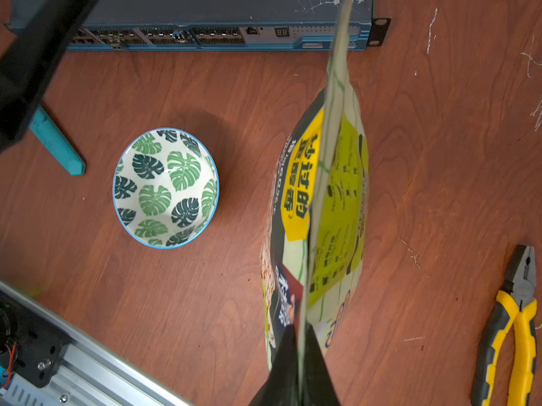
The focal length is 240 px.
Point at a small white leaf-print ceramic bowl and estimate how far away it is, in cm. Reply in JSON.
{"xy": [166, 180], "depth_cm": 30.1}
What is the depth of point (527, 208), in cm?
27.1
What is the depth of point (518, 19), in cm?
28.0
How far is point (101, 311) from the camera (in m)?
0.32
